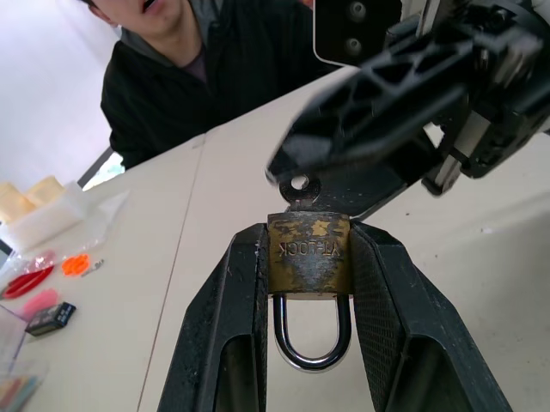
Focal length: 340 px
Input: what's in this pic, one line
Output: A gripper holds a brass padlock with its shackle pointing down, while a second black gripper works at the top of it and a person sits across the table.
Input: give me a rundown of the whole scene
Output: A black gripper is holding a worn brass padlock upside down over a pale table, with another black robot gripper reaching in from the upper right. A person in a dark jacket sits behind the table. On the left there's a white container with pale yellow items, plus some small red, orange, pink and black objects.
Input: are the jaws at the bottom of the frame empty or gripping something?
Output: They're gripping a padlock.
Input: How far back from the lens is the key at column 298, row 191 in mm? Digits only.
Output: 114
